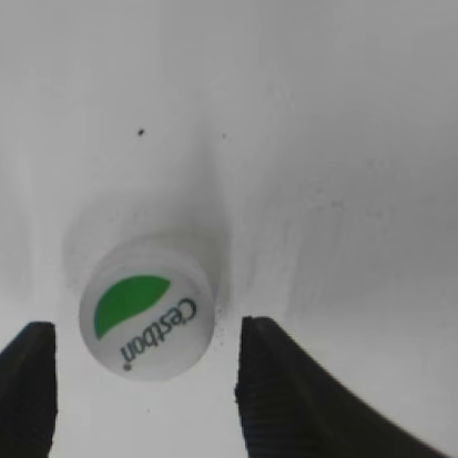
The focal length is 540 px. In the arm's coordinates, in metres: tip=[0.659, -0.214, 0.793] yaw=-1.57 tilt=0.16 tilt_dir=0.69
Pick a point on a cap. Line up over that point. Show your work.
Cap: pixel (146, 316)
Going straight down, the gripper lands at: (155, 327)
Error right in the image ≈ 0.000 m
Error up in the image ≈ 0.011 m
Image right, in the arm's axes = (cos(yaw), sin(yaw)) = (cos(-1.57), sin(-1.57)) = (0.001, -1.000)
Image up, in the arm's axes = (-sin(yaw), cos(yaw)) = (1.000, 0.001)
Move = error right × image right + error up × image up = 0.000 × (0.001, -1.000) + 0.011 × (1.000, 0.001) = (0.011, 0.000) m
New position = tip + move = (0.659, -0.214) + (0.011, 0.000) = (0.670, -0.214) m
Length of the move = √(0.011² + 0.000²) = 0.011 m
Lined up already (within 0.02 m)? 0.011 < 0.02, so yes
